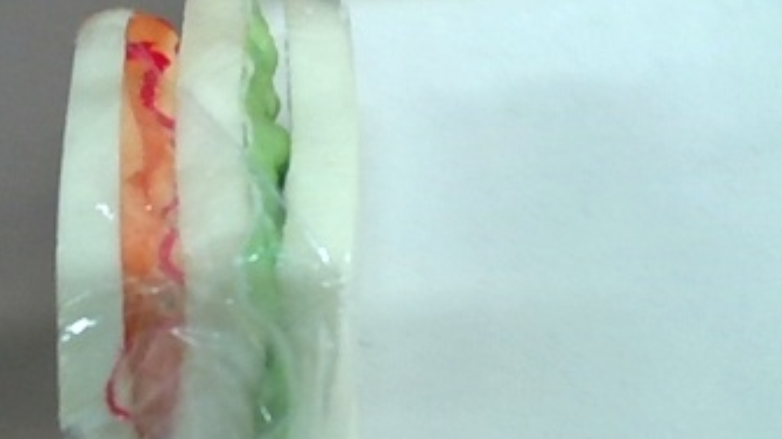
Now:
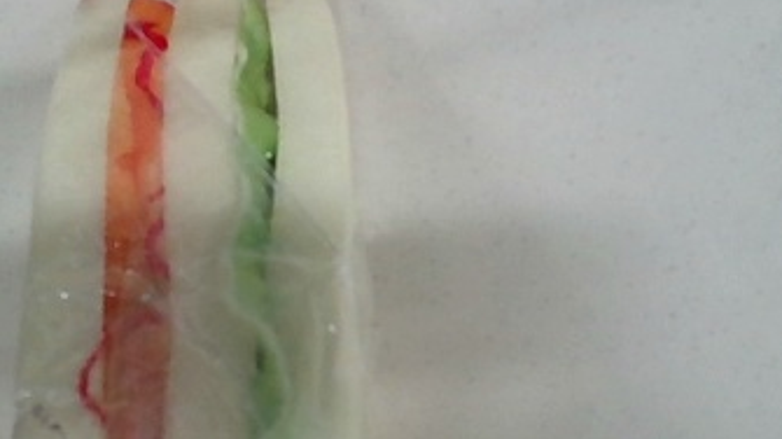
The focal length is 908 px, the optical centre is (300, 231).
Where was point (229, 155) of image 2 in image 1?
moved
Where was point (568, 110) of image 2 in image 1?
[727, 286]
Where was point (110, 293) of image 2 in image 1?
moved
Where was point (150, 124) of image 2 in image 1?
moved
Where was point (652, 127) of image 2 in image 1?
out of view
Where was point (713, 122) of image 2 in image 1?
out of view
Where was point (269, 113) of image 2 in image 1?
moved
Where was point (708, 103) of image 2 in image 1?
out of view
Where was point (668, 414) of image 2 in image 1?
out of view
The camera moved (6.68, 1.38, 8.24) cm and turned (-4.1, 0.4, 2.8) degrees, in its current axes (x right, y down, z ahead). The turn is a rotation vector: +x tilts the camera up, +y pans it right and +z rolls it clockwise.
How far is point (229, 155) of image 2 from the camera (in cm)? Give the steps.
Match in image 1: it moved, so can't triangulate
Estimated depth ~ 13.6 cm
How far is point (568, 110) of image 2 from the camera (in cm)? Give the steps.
Match in image 1: (727, 286)
Lens distortion: small
With the camera's turn undone = (727, 286) rotated by (4.1, -0.4, -2.8) degrees = (719, 200)
Shift in x = 719 - 568 = 151 px
Pixels from centre = 719 - 300 = 419 px
Depth = (focal length * move right - pixels from centre * move ahead) / shift = (908 * 6.68 - 419 * 8.24) / 151 = (6065.44 - 3452.56) / 151 = 2612.88 / 151 = 17.3 cm
